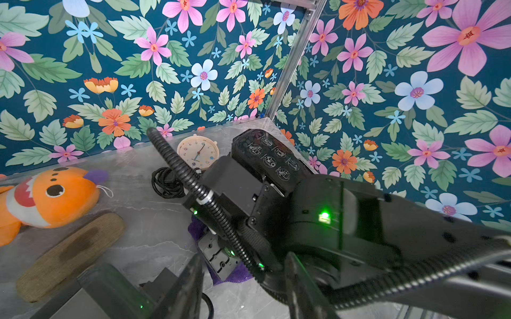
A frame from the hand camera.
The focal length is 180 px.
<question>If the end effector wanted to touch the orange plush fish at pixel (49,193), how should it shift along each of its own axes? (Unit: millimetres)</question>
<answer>Left: 347 mm, down: 102 mm, forward: 193 mm.</answer>
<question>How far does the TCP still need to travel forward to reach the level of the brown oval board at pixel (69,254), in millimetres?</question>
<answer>151 mm.</answer>
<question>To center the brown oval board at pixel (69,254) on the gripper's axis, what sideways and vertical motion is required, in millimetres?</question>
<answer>Left: 319 mm, down: 197 mm.</answer>
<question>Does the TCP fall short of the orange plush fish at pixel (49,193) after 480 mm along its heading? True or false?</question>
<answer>False.</answer>
